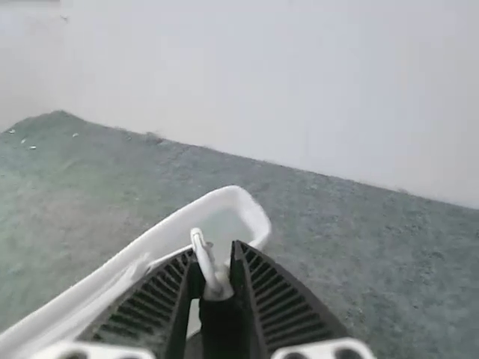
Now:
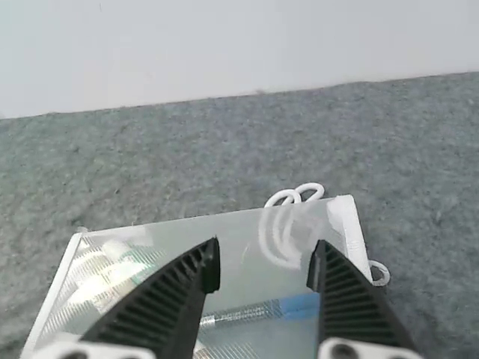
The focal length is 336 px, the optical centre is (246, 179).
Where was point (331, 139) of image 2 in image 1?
[459, 275]
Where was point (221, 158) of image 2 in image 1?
[344, 256]
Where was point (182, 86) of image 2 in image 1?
[315, 160]
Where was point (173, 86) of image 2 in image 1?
[307, 158]
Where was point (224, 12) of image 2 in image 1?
[380, 114]
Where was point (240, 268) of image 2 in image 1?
out of view
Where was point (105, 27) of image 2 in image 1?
[268, 98]
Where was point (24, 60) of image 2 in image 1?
[191, 103]
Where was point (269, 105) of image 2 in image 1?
[398, 210]
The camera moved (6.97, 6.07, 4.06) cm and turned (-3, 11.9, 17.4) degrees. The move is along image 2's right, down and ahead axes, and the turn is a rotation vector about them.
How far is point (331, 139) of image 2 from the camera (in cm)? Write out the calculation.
In image 1: (459, 275)
Lens distortion: small
Corrected for the turn = (459, 275) rotated by (3, -11.9, -17.4) degrees = (385, 197)
Parallax in y = 197 - 139 = 58 px
Pixels from centre = 197 - 179 = 18 px
Depth = (focal length * move down - pixels from centre * move ahead) / parallax = (336 * 6.07 - 18 * 4.06) / 58 = (2039.52 - 73.08) / 58 = 1966.44 / 58 = 33.9 cm
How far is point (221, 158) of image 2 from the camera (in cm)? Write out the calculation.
In image 1: (344, 256)
Lens distortion: small
Corrected for the turn = (344, 256) rotated by (3, -11.9, -17.4) degrees = (287, 214)
Parallax in x = 287 - 221 = 66 px
Pixels from centre = 287 - 246 = 41 px
Depth = (focal length * move right - pixels from centre * move ahead) / parallax = (336 * 6.97 - 41 * 4.06) / 66 = (2341.92 - 166.46) / 66 = 2175.46 / 66 = 33.0 cm
